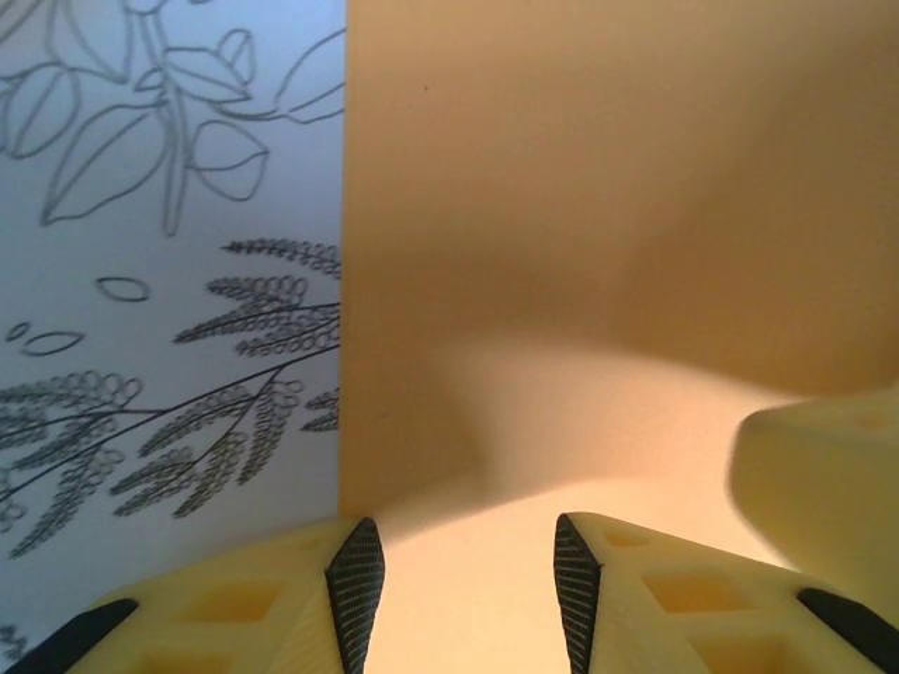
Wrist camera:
How should the TCP move, along its own three axes, to reach the paper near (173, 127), in centimetres? Answer in a sentence.
Move 3.6 centimetres left, 6.6 centimetres up and 0.0 centimetres forward.

